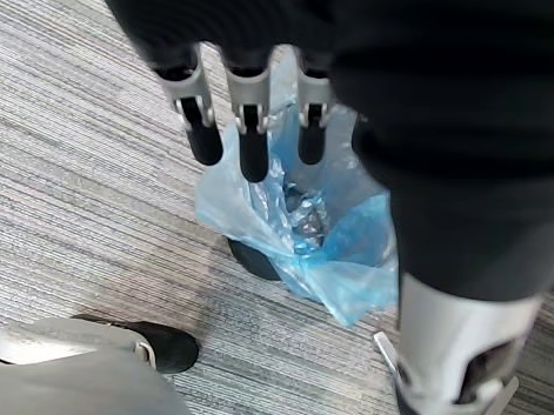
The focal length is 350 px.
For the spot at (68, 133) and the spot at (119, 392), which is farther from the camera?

The spot at (68, 133) is farther.

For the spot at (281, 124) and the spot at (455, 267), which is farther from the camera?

The spot at (281, 124) is farther.

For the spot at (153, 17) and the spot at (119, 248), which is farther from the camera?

The spot at (119, 248) is farther.

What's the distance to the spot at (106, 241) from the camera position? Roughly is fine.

About 536 mm.

